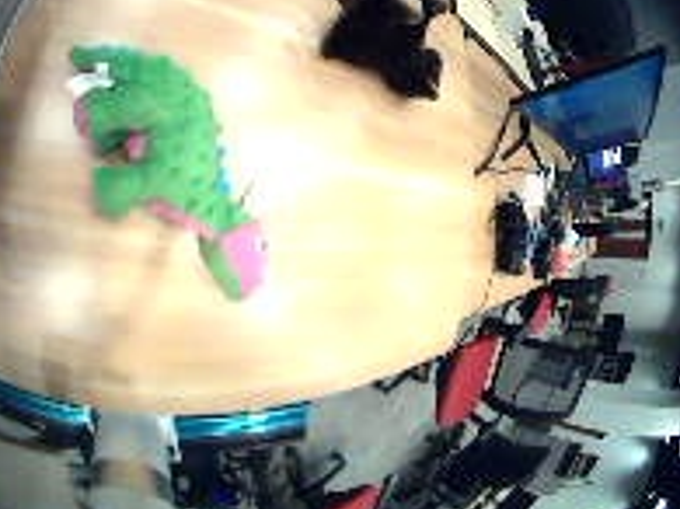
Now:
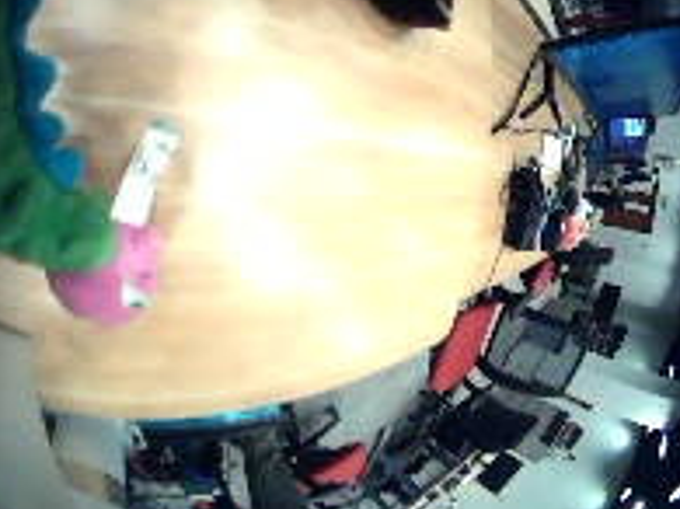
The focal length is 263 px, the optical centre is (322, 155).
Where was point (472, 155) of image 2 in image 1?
[461, 193]
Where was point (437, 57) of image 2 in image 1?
[431, 119]
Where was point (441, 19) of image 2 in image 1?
[432, 93]
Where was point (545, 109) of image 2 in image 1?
[524, 151]
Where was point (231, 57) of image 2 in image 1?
[297, 121]
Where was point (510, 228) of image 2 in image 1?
[501, 255]
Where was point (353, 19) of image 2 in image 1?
[374, 95]
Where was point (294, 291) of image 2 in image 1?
[335, 293]
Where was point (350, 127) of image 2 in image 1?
[372, 171]
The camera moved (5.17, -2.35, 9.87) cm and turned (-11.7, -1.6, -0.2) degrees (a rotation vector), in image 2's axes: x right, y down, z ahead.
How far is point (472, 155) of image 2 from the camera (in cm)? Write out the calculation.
In image 1: (461, 193)
Lens distortion: too large to triangulate
Estimated depth ≈ 35.6 cm
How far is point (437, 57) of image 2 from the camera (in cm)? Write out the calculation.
In image 1: (431, 119)
Lens distortion: too large to triangulate
Estimated depth ≈ 30.8 cm
